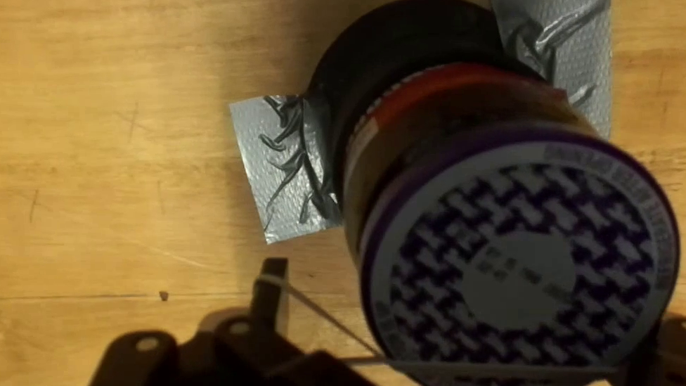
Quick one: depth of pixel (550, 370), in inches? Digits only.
4.6
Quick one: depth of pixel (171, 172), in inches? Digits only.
9.5
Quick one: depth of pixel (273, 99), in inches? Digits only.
9.0
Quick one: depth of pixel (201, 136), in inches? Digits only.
9.2
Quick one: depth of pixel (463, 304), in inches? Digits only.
4.3
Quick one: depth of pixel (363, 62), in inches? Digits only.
8.0
